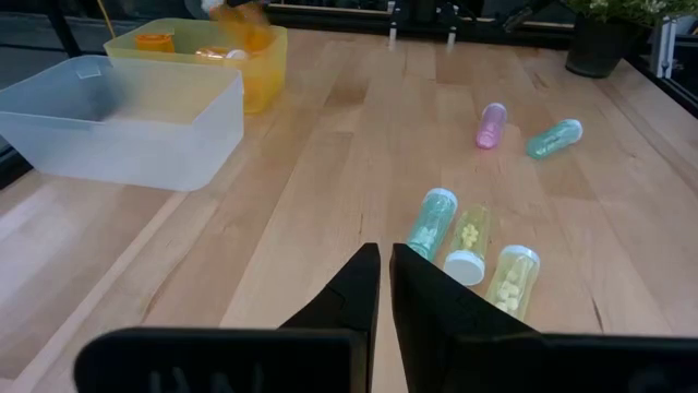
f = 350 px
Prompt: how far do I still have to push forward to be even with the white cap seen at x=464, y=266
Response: ~11 cm

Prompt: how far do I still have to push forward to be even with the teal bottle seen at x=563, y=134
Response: ~28 cm

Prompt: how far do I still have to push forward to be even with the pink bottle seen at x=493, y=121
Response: ~30 cm

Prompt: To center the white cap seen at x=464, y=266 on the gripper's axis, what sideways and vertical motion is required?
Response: 7 cm to the right and 7 cm down

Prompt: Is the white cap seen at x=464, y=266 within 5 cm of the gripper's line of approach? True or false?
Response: false

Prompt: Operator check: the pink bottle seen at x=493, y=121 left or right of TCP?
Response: right

